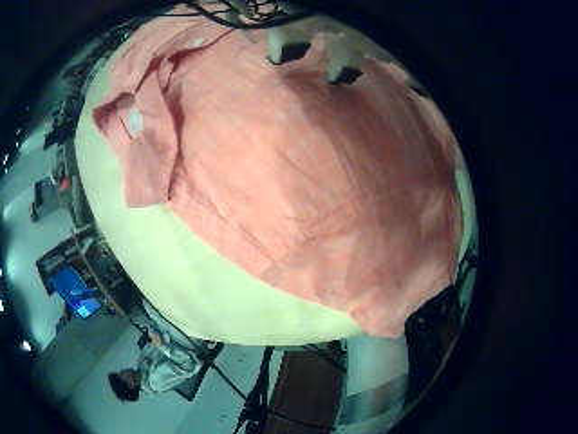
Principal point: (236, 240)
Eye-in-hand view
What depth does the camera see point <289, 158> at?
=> 6.6 centimetres
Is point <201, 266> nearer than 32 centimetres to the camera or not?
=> yep
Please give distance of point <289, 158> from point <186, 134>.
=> 7.3 centimetres
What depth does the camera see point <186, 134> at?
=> 7.8 centimetres
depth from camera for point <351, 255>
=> 7.3 centimetres
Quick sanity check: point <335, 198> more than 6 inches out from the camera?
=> nope
